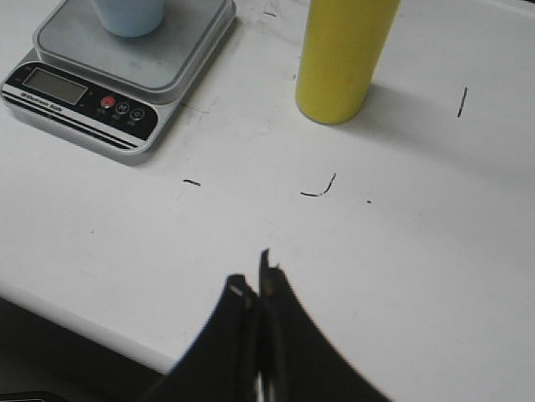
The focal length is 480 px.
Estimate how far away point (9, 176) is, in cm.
39.7
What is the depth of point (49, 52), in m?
0.42
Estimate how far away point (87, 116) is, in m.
0.41
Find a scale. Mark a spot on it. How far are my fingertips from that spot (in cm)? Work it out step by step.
Where the fingertips would meet: at (260, 310), depth ≈ 11.7 cm
Scale: at (100, 90), depth ≈ 41.7 cm
Ahead = object depth - fingertip depth = 41.7 - 11.7 = 30.0 cm
Right of the fingertips ≈ -13.1 cm
Down from the fingertips ≈ -10.9 cm
Straight-line distance = sqrt(ahead^2 + right^2 + down^2) = sqrt(30.0^2 + (-13.1)^2 + (-10.9)^2) = 34.5 cm
